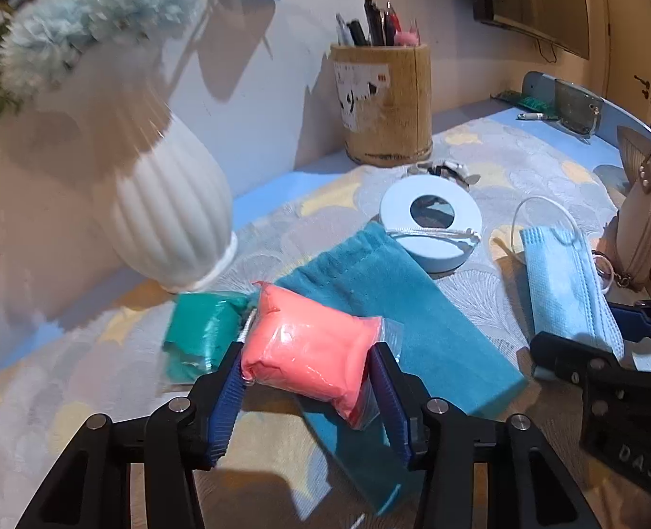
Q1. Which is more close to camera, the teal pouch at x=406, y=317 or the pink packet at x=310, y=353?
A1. The pink packet

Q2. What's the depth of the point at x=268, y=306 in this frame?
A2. 11.9 centimetres

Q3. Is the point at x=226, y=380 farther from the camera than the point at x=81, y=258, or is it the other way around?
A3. The point at x=81, y=258

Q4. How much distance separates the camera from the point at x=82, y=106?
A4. 9.5 centimetres

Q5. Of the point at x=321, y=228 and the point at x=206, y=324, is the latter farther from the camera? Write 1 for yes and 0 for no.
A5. 0

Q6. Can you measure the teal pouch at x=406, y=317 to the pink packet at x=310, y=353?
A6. 5.9 centimetres

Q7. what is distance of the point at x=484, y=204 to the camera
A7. 20.7 centimetres

